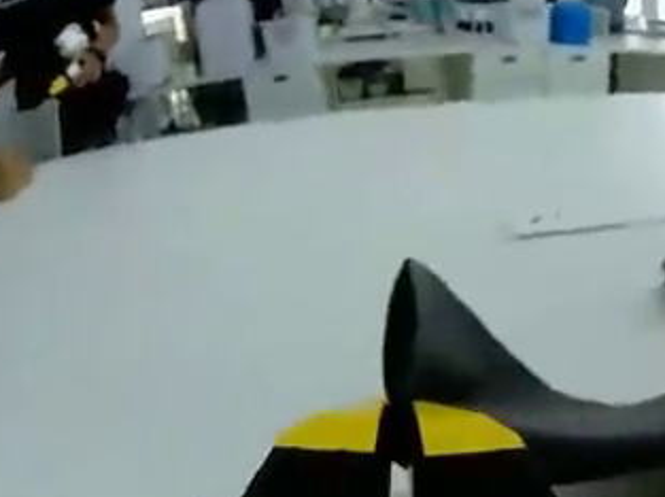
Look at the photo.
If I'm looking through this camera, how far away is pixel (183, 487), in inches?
8.7in
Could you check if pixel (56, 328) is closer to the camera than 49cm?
yes
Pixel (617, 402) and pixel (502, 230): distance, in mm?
228mm
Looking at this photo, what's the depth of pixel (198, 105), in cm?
268.9cm
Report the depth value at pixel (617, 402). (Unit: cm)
21.5cm
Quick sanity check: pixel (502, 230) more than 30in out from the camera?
no
